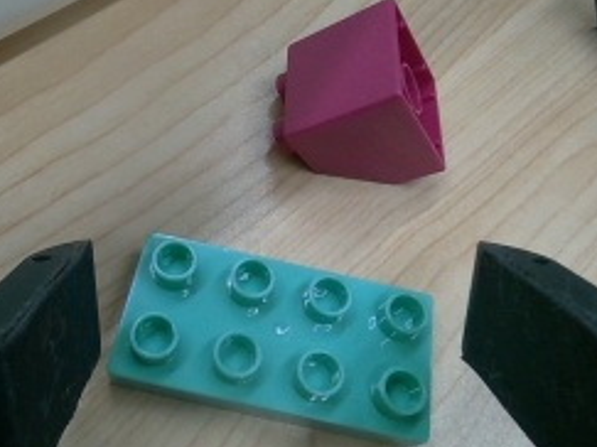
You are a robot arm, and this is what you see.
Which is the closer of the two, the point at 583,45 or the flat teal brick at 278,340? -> the flat teal brick at 278,340
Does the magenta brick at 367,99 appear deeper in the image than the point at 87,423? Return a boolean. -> true
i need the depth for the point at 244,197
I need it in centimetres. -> around 13.2 cm
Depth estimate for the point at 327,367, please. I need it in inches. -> around 4.1 in
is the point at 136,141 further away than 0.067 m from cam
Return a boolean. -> true
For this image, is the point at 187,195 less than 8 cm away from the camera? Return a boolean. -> false
